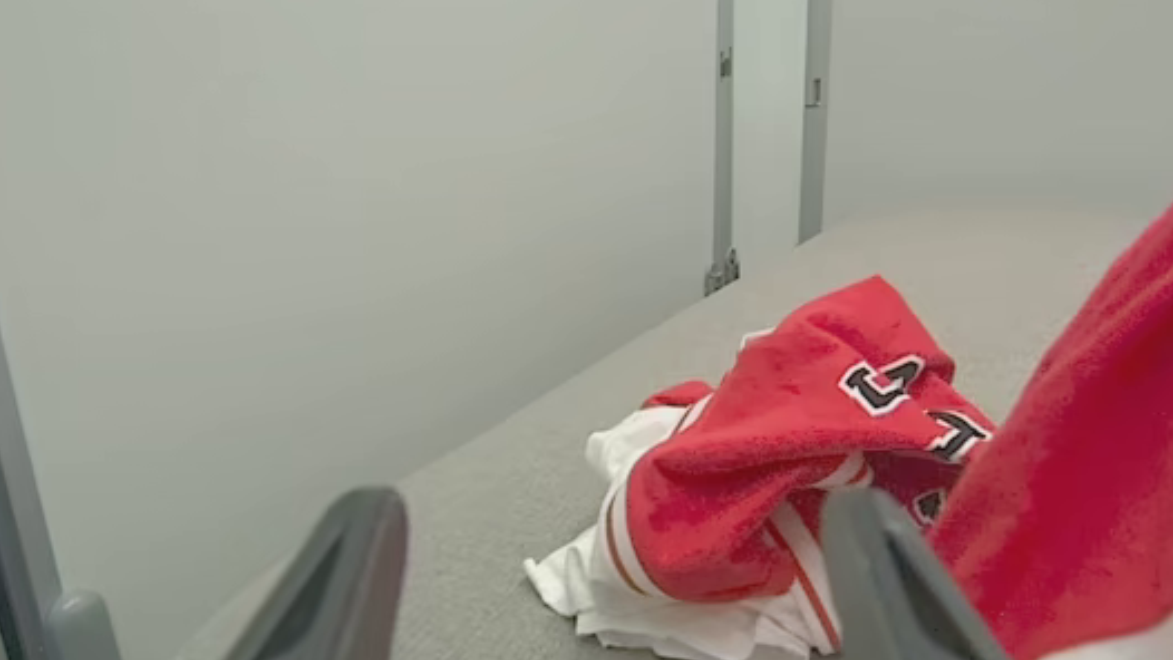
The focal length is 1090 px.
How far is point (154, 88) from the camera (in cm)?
68.0
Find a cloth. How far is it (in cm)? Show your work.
Pixel: (694, 578)
Edges: (577, 630), (955, 388)
Apparent span = √((955 − 577)² + (630 − 388)²) = 449 px
Real span ≈ 16.3 cm
Depth = focal length × real span / apparent span = 1090 × 16.3 / 449 = 39.6 cm
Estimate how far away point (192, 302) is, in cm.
73.5
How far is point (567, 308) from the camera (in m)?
1.196
